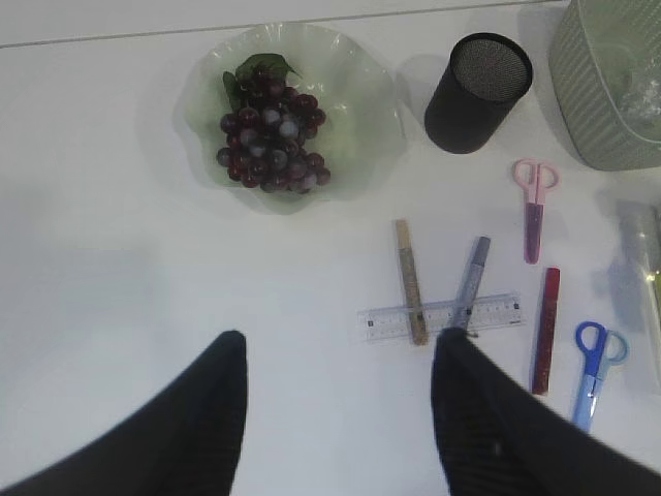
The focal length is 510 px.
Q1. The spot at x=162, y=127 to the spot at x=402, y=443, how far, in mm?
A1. Around 404 mm, point to point.

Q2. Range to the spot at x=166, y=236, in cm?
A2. Maybe 51.3 cm.

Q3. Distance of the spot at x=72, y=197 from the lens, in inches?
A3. 20.4 in from the camera.

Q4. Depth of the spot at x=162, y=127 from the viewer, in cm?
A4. Close to 55.4 cm.

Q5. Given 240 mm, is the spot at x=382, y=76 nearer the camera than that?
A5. no

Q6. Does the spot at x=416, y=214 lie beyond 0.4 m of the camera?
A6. yes

